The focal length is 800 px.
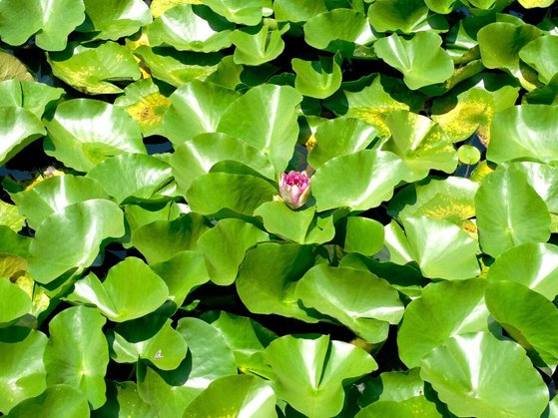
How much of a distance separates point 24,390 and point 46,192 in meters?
0.57

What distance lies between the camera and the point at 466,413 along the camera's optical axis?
1.57 m

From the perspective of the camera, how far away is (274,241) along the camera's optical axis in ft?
6.35

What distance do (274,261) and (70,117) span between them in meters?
0.89

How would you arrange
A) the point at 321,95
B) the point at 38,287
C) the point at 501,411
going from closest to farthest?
the point at 501,411, the point at 38,287, the point at 321,95

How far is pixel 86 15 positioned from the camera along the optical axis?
2.71 meters

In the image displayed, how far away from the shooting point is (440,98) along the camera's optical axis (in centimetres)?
251

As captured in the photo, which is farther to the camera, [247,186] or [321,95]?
[321,95]

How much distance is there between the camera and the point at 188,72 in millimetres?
2574

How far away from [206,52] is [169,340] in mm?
1169

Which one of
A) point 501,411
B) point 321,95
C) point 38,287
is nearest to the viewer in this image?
point 501,411

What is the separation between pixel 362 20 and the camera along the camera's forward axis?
103 inches

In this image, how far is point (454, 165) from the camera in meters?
2.19

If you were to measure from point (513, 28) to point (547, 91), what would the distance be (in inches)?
9.6

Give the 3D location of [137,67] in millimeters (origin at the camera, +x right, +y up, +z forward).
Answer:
(-453, 454, 2583)

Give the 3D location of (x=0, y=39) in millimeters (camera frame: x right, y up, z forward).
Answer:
(-945, 576, 2757)

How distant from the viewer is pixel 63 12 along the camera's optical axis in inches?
104

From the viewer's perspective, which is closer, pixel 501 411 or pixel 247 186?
pixel 501 411

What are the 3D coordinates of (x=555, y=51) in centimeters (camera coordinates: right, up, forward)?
(86, 49, 247)

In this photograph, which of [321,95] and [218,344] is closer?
[218,344]

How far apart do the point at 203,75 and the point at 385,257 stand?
3.05ft

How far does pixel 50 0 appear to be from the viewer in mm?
2667

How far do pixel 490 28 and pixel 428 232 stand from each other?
872 mm
